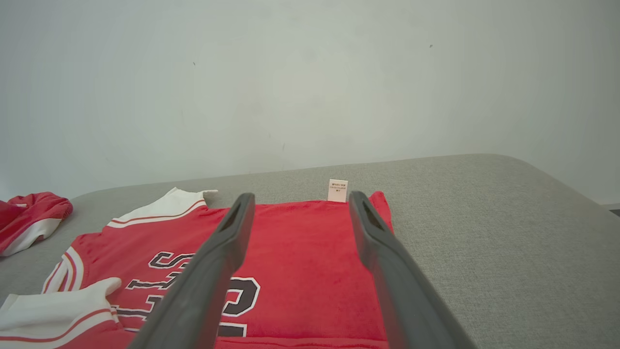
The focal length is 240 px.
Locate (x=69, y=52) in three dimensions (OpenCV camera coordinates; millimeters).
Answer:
(-659, -380, 608)

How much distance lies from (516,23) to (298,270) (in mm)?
679

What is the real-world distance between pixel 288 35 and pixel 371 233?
1.963ft

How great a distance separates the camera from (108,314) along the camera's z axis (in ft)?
0.715

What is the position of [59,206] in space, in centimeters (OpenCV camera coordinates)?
(-48.0, 2.8, 43.2)

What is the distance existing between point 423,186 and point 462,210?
0.073 meters

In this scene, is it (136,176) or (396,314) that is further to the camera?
(136,176)

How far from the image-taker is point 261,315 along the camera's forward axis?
0.213 metres

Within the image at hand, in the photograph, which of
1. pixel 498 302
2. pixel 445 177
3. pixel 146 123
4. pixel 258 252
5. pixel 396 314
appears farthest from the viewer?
pixel 146 123

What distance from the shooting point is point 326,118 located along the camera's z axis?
621mm

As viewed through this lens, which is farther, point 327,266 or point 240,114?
point 240,114

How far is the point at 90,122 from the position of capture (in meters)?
0.696

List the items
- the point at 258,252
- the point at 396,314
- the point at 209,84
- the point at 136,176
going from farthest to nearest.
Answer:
the point at 136,176 → the point at 209,84 → the point at 258,252 → the point at 396,314

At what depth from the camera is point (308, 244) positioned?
10.97 inches

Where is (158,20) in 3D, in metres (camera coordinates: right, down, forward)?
(-0.368, -0.414, 0.555)

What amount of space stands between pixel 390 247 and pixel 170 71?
0.735 meters

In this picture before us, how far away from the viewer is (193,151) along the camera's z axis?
70.4 cm

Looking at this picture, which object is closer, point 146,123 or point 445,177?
point 445,177

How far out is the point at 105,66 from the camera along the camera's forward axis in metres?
0.615

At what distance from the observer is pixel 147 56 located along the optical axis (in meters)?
0.596

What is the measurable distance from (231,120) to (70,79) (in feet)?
1.595

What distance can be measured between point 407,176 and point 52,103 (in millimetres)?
1020

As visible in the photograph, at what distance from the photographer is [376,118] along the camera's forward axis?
60.8cm
